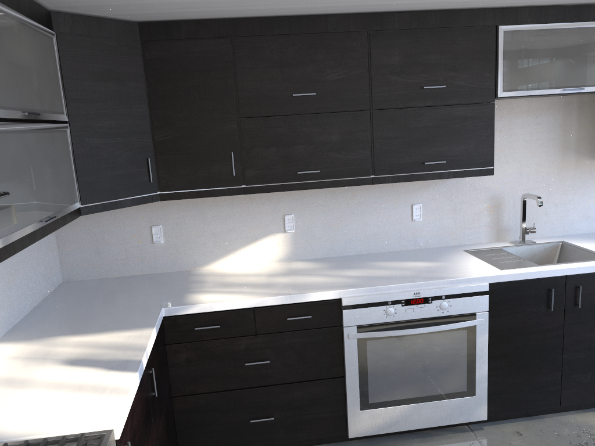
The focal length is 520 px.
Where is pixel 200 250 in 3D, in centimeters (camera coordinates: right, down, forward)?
(-60, 12, 317)

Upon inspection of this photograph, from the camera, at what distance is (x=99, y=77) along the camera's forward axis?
7.98ft

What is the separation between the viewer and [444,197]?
3.31m

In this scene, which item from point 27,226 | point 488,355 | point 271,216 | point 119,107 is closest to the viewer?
point 27,226

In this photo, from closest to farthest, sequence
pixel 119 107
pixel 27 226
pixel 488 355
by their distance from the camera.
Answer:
pixel 27 226
pixel 119 107
pixel 488 355

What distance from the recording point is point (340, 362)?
2.71 metres

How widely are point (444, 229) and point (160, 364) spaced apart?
1969 millimetres

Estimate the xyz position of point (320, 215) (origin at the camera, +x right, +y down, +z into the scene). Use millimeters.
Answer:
(144, -99, 3227)

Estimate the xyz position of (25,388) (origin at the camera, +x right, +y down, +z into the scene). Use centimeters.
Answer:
(-95, 55, 179)

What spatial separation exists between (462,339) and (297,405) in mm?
943

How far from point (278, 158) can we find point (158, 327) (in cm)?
108

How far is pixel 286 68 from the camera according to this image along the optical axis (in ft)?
8.89

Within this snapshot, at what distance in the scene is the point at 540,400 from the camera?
291cm

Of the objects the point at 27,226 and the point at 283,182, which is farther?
the point at 283,182

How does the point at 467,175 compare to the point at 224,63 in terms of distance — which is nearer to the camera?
the point at 224,63

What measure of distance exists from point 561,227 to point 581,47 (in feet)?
3.83

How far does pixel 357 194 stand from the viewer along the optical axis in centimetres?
323

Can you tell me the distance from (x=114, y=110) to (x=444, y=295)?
75.0 inches

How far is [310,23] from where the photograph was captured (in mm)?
2681

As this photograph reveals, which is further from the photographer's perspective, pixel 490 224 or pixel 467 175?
pixel 490 224

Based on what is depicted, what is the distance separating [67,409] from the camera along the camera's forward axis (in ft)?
5.36

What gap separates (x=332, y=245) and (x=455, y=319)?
91 centimetres

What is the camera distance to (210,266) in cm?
320
